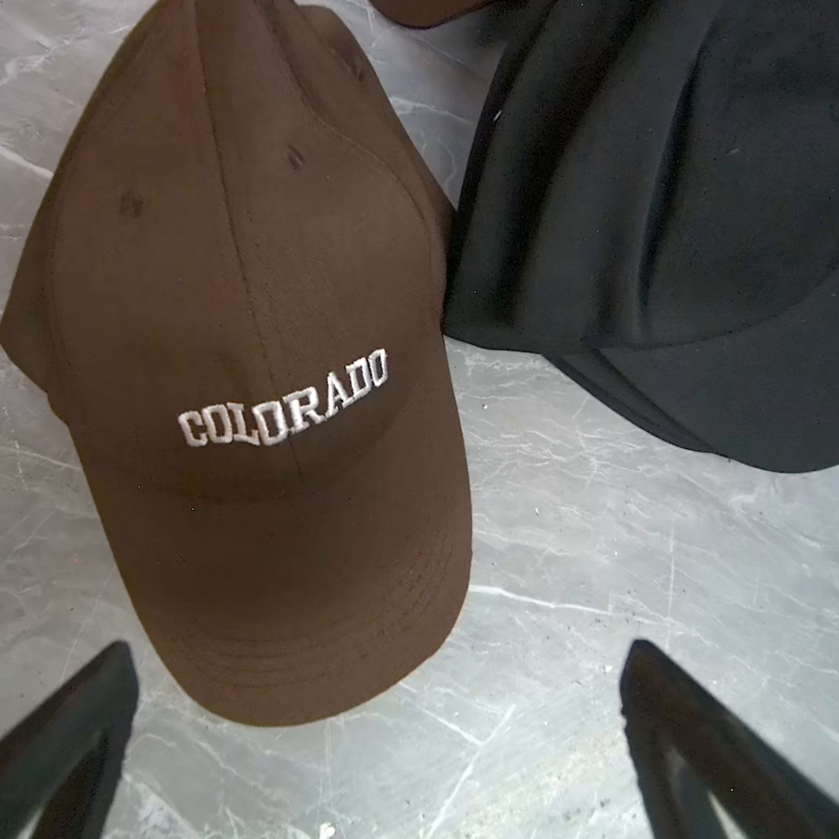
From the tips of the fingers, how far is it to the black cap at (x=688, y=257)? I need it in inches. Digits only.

7.1

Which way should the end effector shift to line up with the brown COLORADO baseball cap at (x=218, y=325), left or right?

left

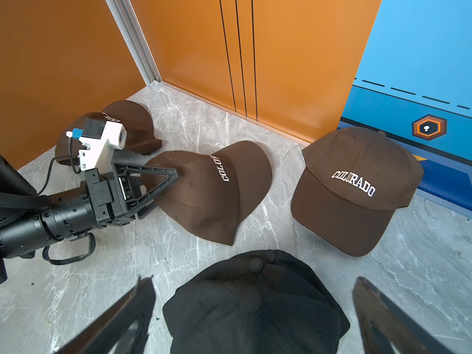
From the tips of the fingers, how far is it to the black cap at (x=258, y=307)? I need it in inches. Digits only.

2.8

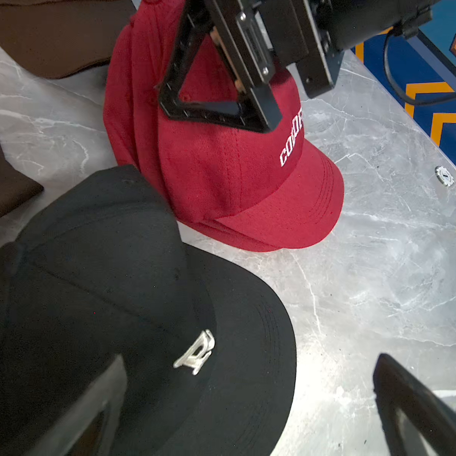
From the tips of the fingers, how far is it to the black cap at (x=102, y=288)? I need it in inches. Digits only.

3.3

